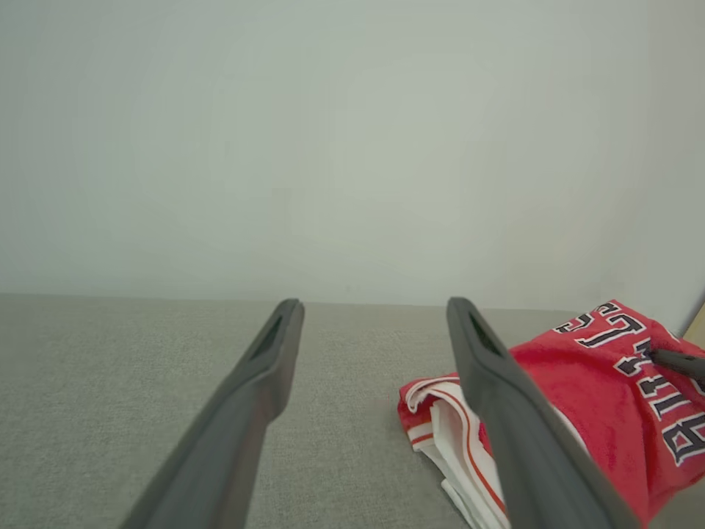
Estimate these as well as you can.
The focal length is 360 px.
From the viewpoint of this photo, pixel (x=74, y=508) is 18.4 centimeters away.
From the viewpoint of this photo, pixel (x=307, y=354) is 33.4 centimeters away.
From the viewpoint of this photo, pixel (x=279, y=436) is 24.4 centimeters away.
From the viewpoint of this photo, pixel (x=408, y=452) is 25.1 centimeters away.
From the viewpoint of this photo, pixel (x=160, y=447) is 22.2 centimeters away.
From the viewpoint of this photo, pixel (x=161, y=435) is 23.0 centimeters away.
